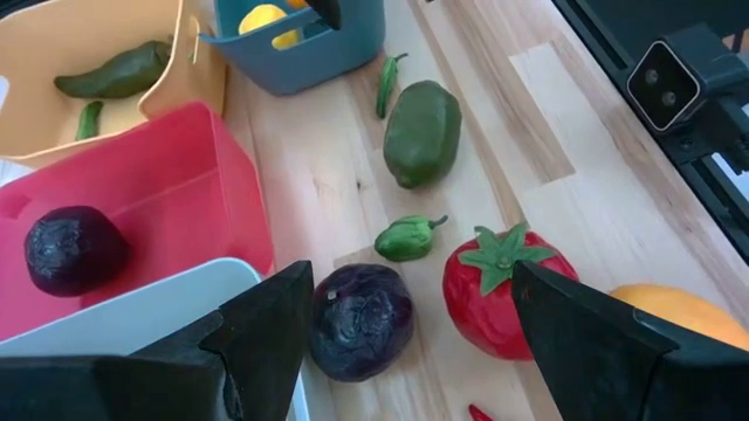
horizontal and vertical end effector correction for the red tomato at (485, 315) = 4.0 cm right, 5.1 cm down
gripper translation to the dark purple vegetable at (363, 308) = 1.8 cm left, 5.6 cm down, 7.0 cm forward
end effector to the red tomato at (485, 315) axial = 5.6 cm
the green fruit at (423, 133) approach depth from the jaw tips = 14.8 cm
